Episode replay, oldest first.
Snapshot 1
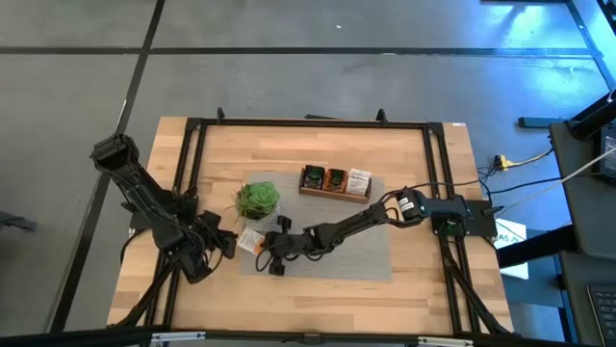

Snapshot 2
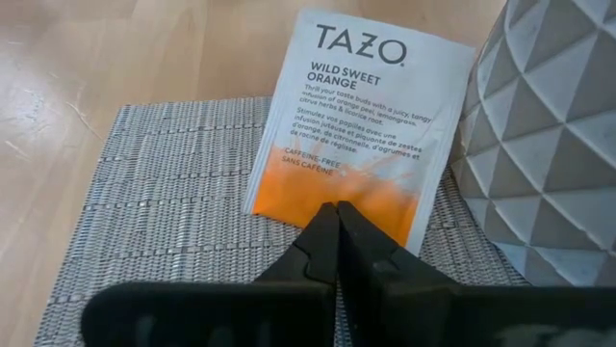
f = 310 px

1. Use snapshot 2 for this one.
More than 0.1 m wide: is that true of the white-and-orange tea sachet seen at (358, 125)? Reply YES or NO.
NO.
